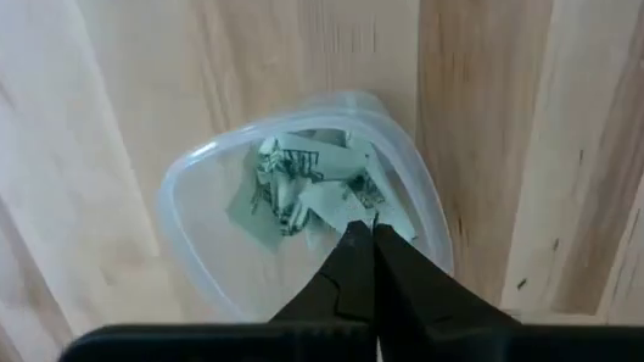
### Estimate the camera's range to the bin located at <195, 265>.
Roughly 0.219 m.

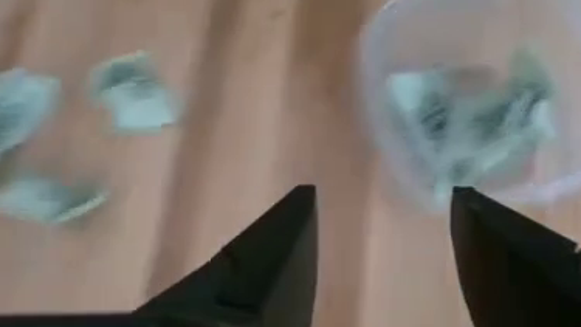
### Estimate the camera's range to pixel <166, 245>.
Roughly 0.219 m.

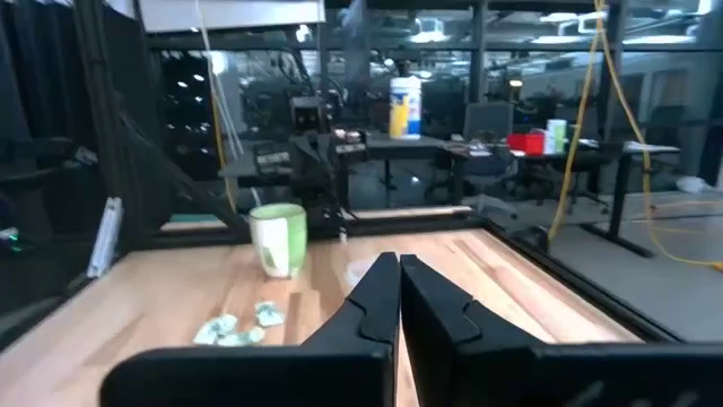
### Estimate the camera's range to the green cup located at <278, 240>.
Roughly 0.557 m.

